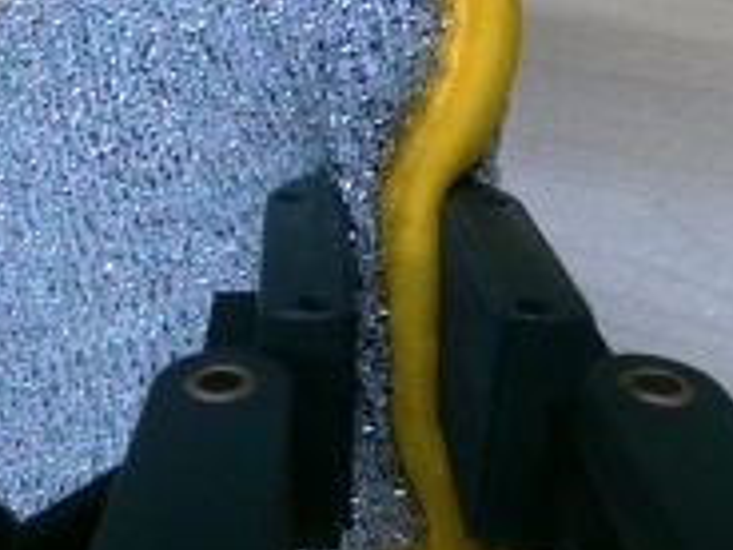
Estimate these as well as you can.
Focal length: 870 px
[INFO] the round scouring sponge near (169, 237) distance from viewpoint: 12 centimetres
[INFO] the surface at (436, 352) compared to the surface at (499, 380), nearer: the surface at (499, 380)
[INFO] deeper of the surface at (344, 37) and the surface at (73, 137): the surface at (73, 137)
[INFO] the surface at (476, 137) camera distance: 10 centimetres
